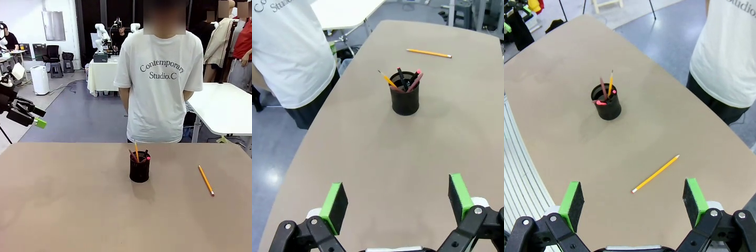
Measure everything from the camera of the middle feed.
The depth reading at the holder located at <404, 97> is 49.1 cm.
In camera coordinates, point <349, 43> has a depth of 247.8 cm.
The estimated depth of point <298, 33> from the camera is 57.3 cm.
